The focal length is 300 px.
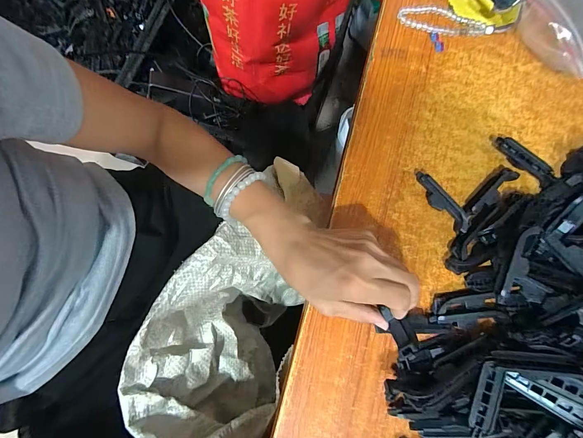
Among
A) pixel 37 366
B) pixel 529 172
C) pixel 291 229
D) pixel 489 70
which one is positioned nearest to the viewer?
pixel 291 229

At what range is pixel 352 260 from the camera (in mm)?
219

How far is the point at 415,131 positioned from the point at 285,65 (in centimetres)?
34.3

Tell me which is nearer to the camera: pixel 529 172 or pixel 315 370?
pixel 315 370

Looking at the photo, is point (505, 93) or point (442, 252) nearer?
point (442, 252)

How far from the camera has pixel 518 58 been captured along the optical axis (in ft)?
1.179

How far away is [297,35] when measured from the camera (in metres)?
0.519

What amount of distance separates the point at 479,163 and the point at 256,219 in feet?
0.840

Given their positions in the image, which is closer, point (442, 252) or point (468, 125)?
point (442, 252)

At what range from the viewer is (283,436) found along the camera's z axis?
0.261m

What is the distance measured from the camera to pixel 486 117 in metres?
0.341

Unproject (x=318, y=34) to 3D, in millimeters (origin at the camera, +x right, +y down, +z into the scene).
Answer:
(50, -345, 554)

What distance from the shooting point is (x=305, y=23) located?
1.671 ft

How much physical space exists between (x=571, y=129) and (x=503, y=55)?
11.8 cm

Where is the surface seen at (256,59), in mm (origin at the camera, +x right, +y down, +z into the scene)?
(-65, -299, 554)

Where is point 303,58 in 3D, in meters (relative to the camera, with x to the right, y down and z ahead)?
(0.024, -0.313, 0.577)

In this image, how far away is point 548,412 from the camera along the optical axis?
0.779 ft

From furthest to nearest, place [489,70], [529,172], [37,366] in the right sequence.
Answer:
[489,70] > [529,172] > [37,366]

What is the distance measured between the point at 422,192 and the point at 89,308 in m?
0.362

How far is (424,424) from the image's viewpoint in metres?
0.253

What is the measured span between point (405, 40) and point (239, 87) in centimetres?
40.5

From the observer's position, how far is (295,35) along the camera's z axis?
1.694ft

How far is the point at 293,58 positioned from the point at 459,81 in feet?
1.061
